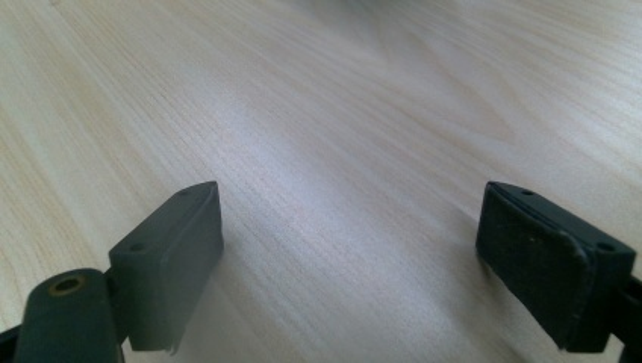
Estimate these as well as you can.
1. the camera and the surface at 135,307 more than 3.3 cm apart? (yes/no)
yes
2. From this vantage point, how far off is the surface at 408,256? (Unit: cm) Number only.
10.6
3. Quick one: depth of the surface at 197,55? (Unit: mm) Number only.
148
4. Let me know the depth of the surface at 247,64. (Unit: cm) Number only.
14.5
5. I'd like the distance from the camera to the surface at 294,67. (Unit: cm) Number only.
14.4
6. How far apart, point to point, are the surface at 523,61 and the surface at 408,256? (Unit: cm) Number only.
10.5
